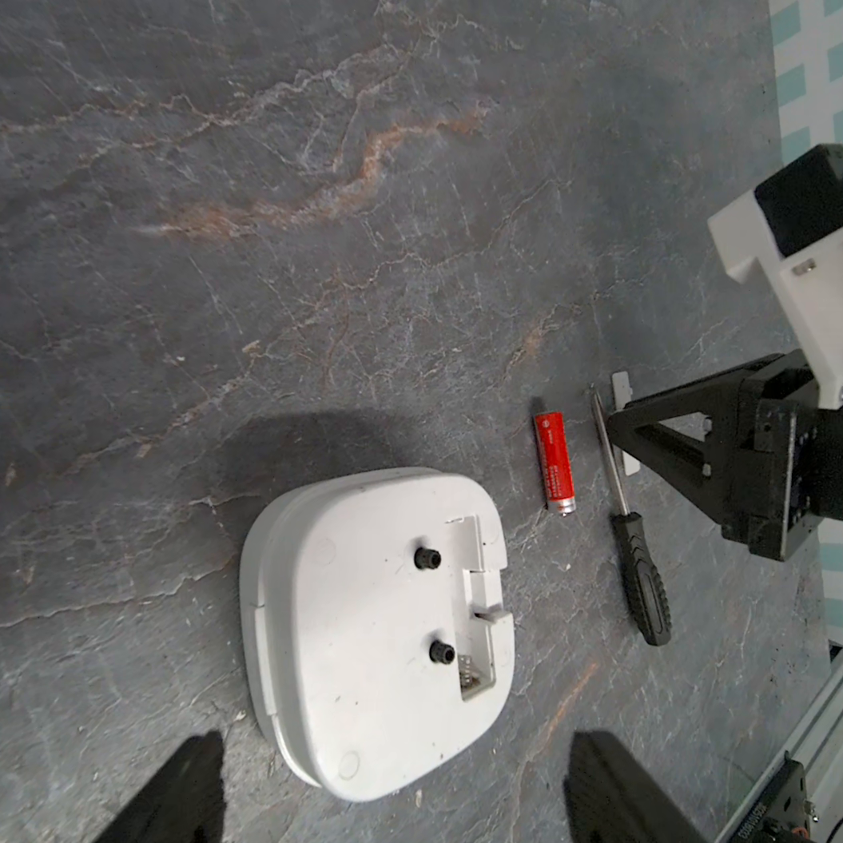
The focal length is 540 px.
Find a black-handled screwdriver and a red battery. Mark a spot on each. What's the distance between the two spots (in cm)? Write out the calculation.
Black-handled screwdriver: at (640, 574), depth ≈ 30.4 cm
Red battery: at (550, 421), depth ≈ 26.2 cm
Offset in the image plane ≈ 10.0 cm
Depth offset = 30.4 - 26.2 = 4.2 cm
Distance = sqrt(offset in the image plane^2 + depth offset^2) = sqrt(10.0^2 + 4.2^2) = 10.8 cm
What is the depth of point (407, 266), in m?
0.225
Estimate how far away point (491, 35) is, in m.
0.264
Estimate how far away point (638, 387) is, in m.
0.335
